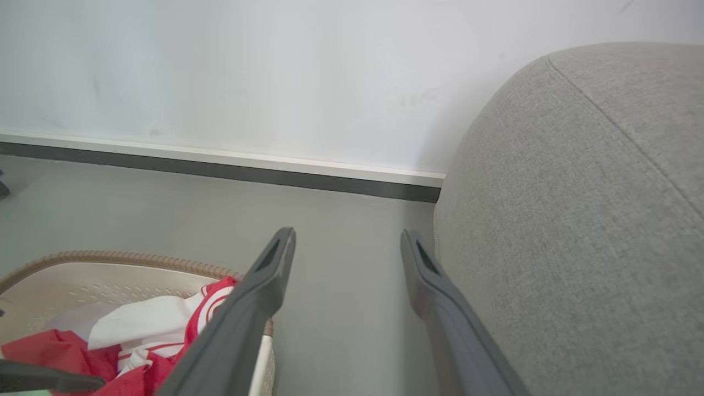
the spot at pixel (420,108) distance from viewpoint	0.426 m
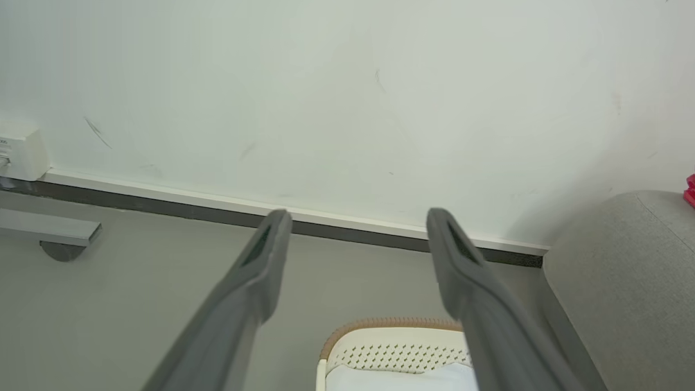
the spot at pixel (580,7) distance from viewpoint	0.506 m
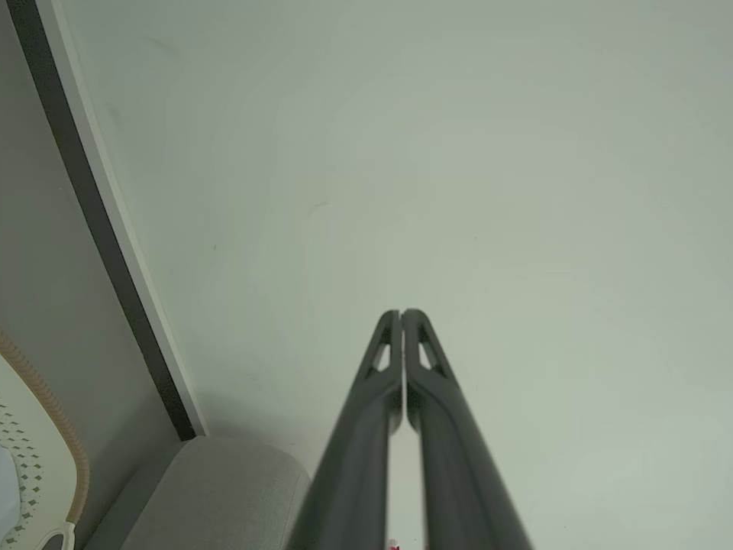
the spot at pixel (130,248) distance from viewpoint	0.644 m
